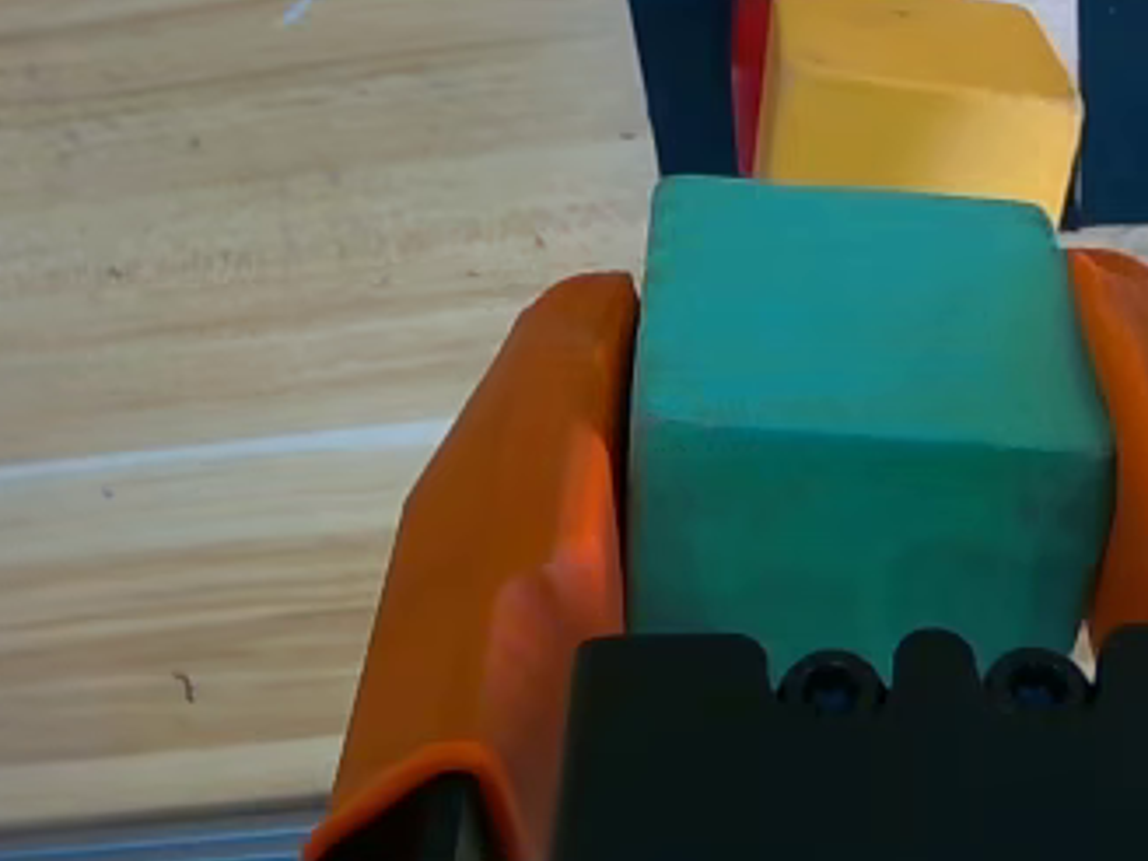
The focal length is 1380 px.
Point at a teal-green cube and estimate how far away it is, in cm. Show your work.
Pixel: (873, 453)
Opposite edges: (631, 424), (1110, 435)
Size in pixels = √((1110 − 631)² + (435 − 424)²) = 479 px
Actual size ≈ 4.0 cm
Distance = focal length × actual size ÷ size in pixels = 1380 × 4.0 ÷ 479 = 11.5 cm
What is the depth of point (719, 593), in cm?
11.9
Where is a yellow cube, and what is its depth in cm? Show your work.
Pixel: (904, 89)
Opposite edges: (766, 74), (1078, 117)
Size in pixels = √((1078 − 766)² + (117 − 74)²) = 315 px
Actual size ≈ 4.0 cm
Distance = focal length × actual size ÷ size in pixels = 1380 × 4.0 ÷ 315 = 17.5 cm
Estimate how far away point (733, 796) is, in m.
0.07
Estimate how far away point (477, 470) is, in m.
0.11
